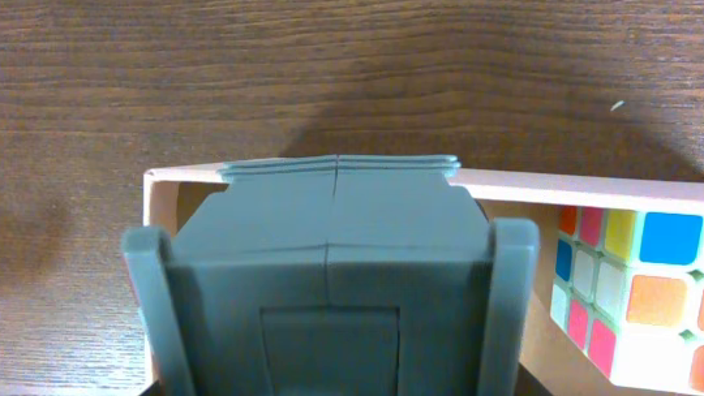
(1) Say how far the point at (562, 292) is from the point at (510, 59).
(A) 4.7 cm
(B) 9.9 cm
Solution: B
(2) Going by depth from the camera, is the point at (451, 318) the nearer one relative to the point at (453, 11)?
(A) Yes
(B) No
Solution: A
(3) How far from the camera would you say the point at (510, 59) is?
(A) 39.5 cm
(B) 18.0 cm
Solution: B
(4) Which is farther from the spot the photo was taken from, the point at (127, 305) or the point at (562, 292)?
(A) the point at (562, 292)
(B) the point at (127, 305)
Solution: B
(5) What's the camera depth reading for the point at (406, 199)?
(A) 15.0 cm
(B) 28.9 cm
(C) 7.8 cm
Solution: C
